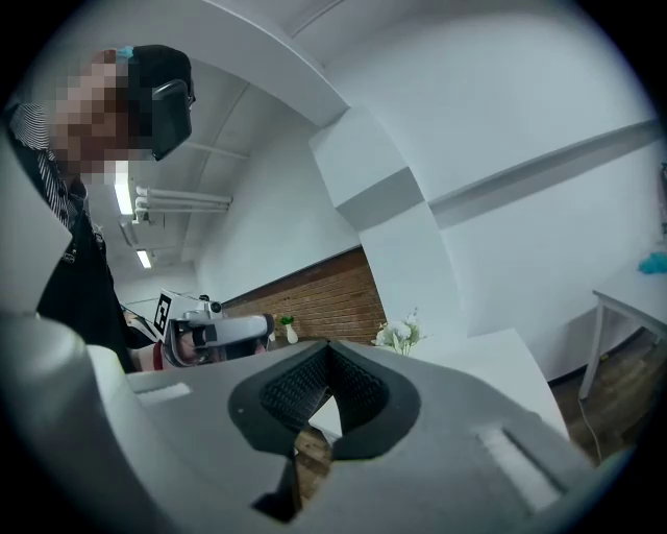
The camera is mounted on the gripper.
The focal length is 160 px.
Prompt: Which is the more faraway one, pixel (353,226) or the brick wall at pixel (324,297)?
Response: The brick wall at pixel (324,297)

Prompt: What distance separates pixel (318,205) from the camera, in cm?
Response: 113.2 cm

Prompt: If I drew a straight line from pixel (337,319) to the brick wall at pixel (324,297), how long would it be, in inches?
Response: 8.7 in

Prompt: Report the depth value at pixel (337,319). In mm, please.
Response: 1330 mm

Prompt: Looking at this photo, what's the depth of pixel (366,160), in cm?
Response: 68.0 cm

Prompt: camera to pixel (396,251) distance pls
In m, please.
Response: 0.807 m

